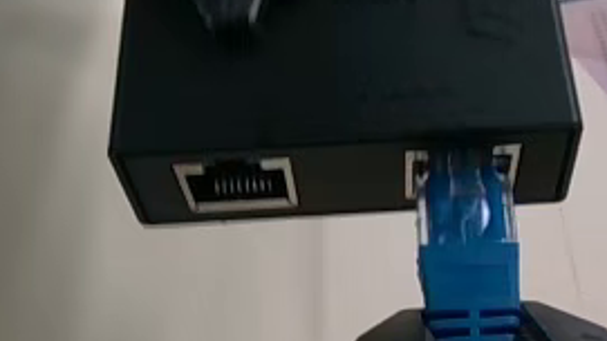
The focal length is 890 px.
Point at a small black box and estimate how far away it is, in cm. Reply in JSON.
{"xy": [417, 37], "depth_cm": 11.4}
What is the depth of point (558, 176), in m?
0.12
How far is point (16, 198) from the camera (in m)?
0.22
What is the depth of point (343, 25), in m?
0.11
